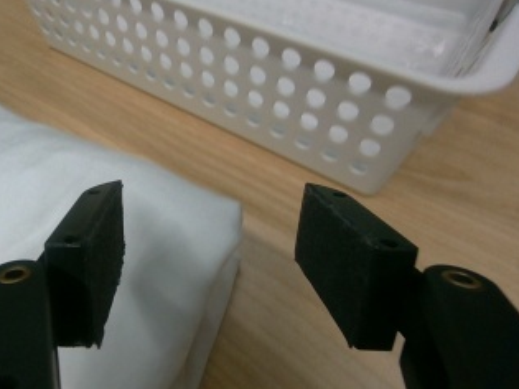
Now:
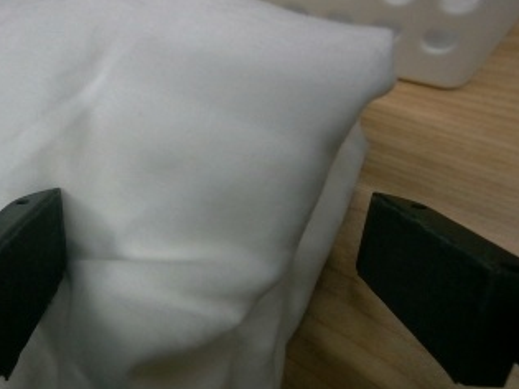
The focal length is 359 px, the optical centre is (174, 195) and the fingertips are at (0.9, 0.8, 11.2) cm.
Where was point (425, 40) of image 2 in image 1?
[353, 165]
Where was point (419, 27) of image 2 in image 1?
[349, 158]
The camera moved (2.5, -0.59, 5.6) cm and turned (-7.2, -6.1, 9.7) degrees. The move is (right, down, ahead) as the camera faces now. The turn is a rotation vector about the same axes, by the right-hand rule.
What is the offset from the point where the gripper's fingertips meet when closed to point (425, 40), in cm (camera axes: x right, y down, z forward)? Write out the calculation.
In image 1: (353, 165)
Lens distortion: small
Corrected for the turn = (353, 165) rotated by (7.2, 6.1, -9.7) degrees = (396, 80)
Shift in y = 80 - 40 = 40 px
Pixels from centre = 80 - 195 = -115 px
Depth = (focal length * move down - pixels from centre * move ahead) / shift = (359 * (-0.59) - (-115) * 5.6) / 40 = (-211.81 - (-644)) / 40 = 432.19 / 40 = 10.8 cm
Right of the camera = (x - centre x) * depth / focal length = (425 - 174) * 10.8 / 359 = 7.6 cm
Down from the camera = (y - centre y) * depth / focal length = (40 - 195) * 10.8 / 359 = -4.7 cm
Offset = (right, down, depth) - fingertips = (7.6, -4.7, 10.8) - (0.9, 0.8, 11.2) = (6.7, -5.5, -0.4) cm
Between the fingers? no
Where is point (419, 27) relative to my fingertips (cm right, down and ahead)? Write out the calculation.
In image 1: (349, 158)
Lens distortion: small
Corrected for the turn = (349, 158) rotated by (7.2, 6.1, -9.7) degrees = (391, 73)
Shift in y = 73 - 27 = 46 px
Pixels from centre = 73 - 195 = -122 px
Depth = (focal length * move down - pixels from centre * move ahead) / shift = (359 * (-0.59) - (-122) * 5.6) / 46 = (-211.81 - (-683.2)) / 46 = 471.39 / 46 = 10.2 cm
Right of the camera = (x - centre x) * depth / focal length = (419 - 174) * 10.2 / 359 = 7.0 cm
Down from the camera = (y - centre y) * depth / focal length = (27 - 195) * 10.2 / 359 = -4.8 cm
Offset = (right, down, depth) - fingertips = (7.0, -4.8, 10.2) - (0.9, 0.8, 11.2) = (6.1, -5.6, -1.0) cm
Between the fingers? no
